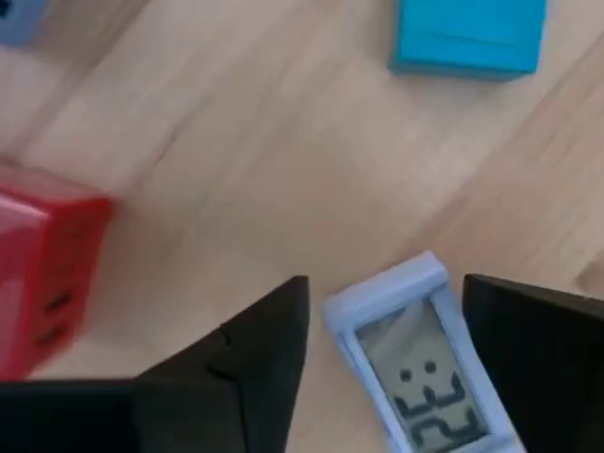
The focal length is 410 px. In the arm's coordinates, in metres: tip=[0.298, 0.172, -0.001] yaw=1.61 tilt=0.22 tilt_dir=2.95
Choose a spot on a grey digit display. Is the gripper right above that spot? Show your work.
Grey digit display: at (410, 365)
Spot straight below the gripper: (391, 293)
Offset right in the picture ≈ 0.006 m
Offset up in the picture ≈ -0.021 m
Picture right, in the arm's axes = (cos(yaw), sin(yaw)) = (cos(1.61), sin(1.61)) = (-0.039, 0.999)
Picture up, in the arm's axes = (-sin(yaw), cos(yaw)) = (-0.999, -0.039)
Move = offset right · picture right + offset up · picture up = 0.006 · (-0.039, 0.999) + (-0.021) · (-0.999, -0.039) = (0.021, 0.007) m
Target = tip + move = (0.298, 0.172) + (0.021, 0.007) = (0.319, 0.179) m
Distance to move = √(0.021² + 0.007²) = 0.022 m
Lined up (within 0.02 m)? 0.022 ≥ 0.02, so no
